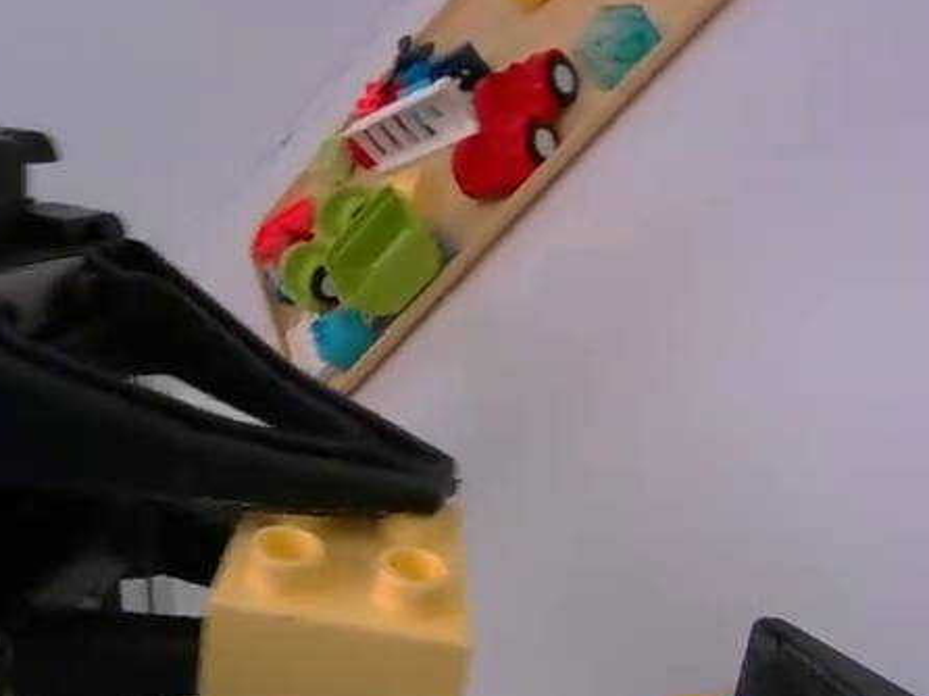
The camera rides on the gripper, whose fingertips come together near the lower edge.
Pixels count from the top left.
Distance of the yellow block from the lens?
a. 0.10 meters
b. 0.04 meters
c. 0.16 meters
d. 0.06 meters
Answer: a
